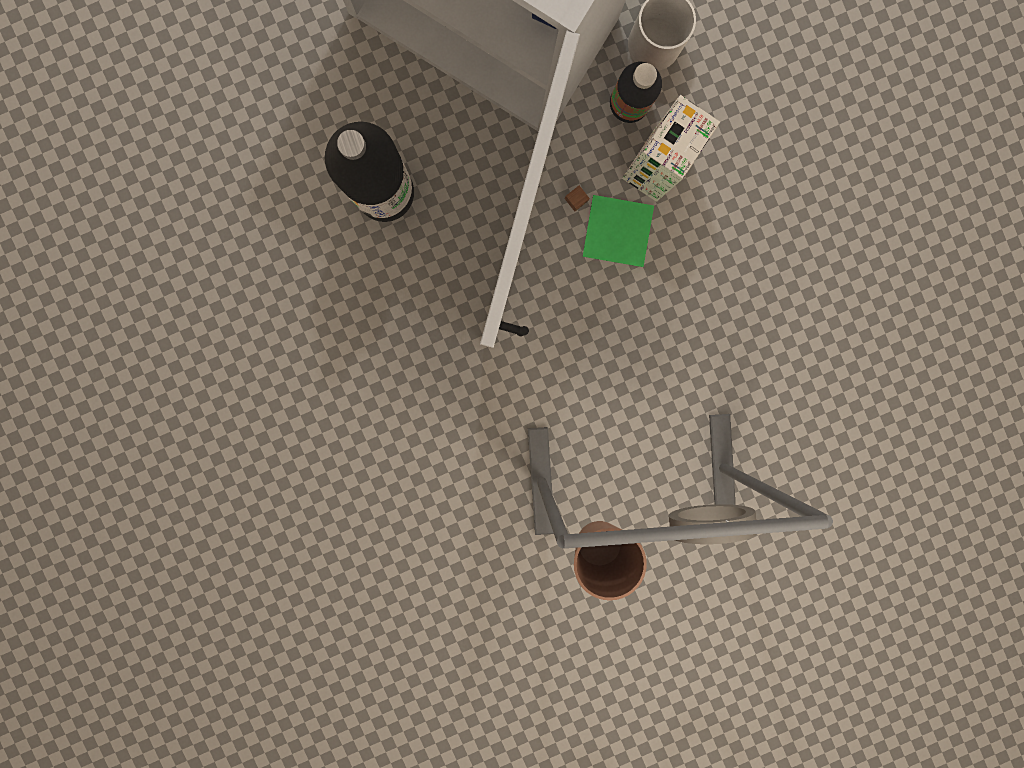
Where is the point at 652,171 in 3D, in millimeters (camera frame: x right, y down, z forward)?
(188, -285, 1173)

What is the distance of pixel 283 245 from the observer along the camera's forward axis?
1.29 m

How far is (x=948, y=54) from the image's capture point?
130.4 cm

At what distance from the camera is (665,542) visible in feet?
4.35

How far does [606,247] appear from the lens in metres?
1.30

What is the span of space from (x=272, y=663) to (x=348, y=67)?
0.90m

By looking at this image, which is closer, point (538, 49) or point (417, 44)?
point (538, 49)

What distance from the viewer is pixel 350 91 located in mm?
1285

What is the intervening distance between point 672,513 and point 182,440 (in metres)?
0.74

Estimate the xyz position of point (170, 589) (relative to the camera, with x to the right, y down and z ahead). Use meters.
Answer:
(-0.512, 0.308, 1.311)

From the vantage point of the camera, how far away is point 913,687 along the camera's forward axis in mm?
1345

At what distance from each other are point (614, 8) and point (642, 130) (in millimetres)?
212

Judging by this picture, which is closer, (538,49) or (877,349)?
(538,49)

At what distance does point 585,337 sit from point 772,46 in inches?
20.15

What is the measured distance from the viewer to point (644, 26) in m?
1.29

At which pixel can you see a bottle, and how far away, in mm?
(635,92), 1187 mm

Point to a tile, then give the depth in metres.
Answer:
(618, 231), 1.300 metres

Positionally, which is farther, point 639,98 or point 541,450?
point 541,450

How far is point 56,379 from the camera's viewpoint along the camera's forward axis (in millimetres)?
1293
